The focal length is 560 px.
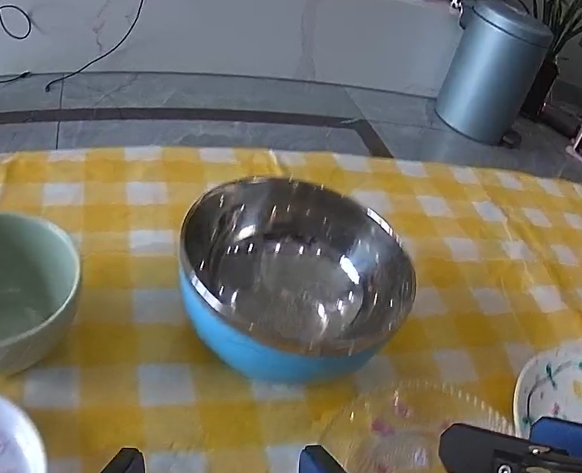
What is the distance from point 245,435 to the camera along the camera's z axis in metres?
0.280

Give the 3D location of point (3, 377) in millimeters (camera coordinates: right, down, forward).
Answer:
(-155, 73, 266)

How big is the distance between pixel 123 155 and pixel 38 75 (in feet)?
3.540

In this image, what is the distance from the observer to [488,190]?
54.4 centimetres

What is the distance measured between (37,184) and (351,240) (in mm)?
235

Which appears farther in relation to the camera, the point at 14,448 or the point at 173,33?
the point at 173,33

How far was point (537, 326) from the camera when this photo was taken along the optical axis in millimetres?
408

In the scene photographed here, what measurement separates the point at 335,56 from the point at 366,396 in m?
1.376

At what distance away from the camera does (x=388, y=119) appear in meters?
1.544

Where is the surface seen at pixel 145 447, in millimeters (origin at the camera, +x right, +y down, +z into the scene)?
(-73, 105, 259)

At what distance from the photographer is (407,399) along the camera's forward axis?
318 millimetres

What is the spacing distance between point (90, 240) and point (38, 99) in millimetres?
1054

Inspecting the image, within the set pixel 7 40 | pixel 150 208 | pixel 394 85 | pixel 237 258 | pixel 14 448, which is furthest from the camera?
pixel 394 85

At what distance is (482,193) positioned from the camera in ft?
1.757

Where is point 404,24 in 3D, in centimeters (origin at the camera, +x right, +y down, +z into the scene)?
(33.9, -62.4, 152.9)

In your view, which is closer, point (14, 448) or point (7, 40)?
point (14, 448)

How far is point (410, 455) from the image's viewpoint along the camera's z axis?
0.291 metres

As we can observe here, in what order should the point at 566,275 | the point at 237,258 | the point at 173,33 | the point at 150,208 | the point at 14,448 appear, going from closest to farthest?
the point at 14,448 < the point at 237,258 < the point at 150,208 < the point at 566,275 < the point at 173,33

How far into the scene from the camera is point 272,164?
47.6 cm

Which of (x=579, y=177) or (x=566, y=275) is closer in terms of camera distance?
(x=566, y=275)

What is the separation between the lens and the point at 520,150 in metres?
1.655

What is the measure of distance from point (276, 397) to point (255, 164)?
0.739 feet

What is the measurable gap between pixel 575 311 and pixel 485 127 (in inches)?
49.29
